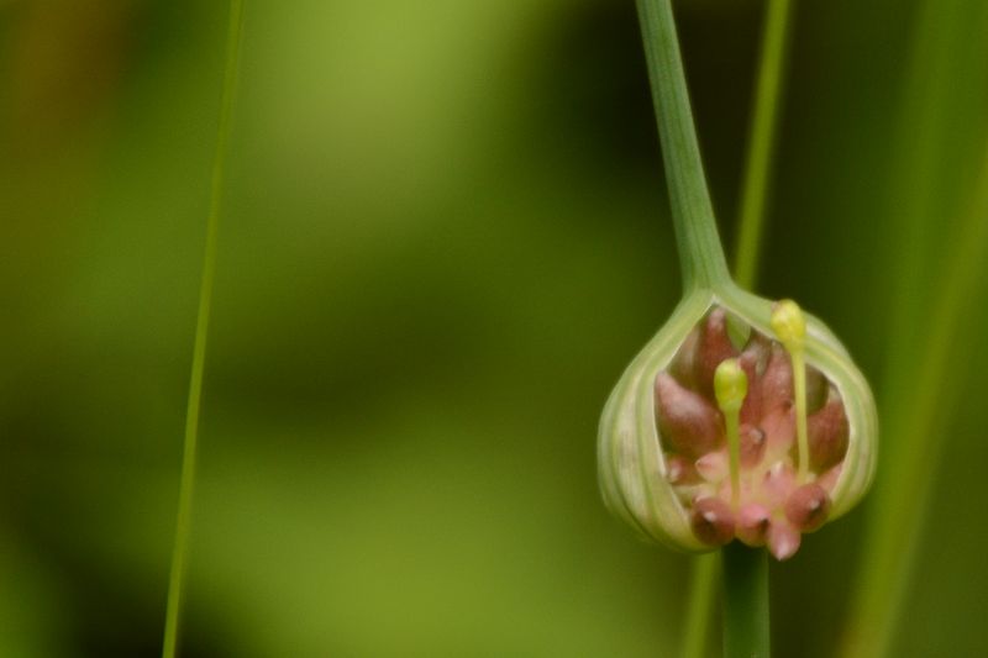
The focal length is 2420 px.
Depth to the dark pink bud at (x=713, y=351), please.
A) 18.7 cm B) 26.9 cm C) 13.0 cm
C
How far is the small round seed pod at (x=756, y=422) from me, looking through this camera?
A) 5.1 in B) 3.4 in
A
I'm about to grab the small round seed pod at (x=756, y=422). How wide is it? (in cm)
1.5 cm
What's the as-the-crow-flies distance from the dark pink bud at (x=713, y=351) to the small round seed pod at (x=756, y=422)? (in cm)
0.5 cm
